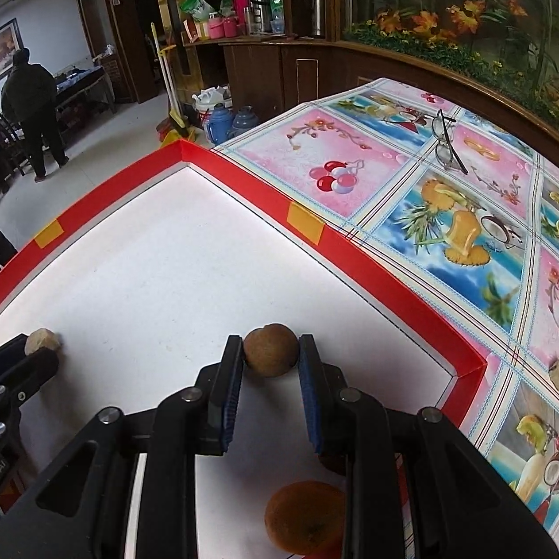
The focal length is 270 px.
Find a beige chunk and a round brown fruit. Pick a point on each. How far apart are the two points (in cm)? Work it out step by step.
Beige chunk: at (41, 338), depth: about 11.5 cm
Round brown fruit: at (270, 346), depth: about 10.4 cm
Offset across the image: about 13.4 cm
Depth offset = 11.5 - 10.4 = 1.1 cm
Straight-line distance = sqrt(offset across the image^2 + depth offset^2) = sqrt(13.4^2 + 1.1^2) = 13.4 cm
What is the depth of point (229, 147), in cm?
22.8
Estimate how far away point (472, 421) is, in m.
0.10
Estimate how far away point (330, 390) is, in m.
0.08
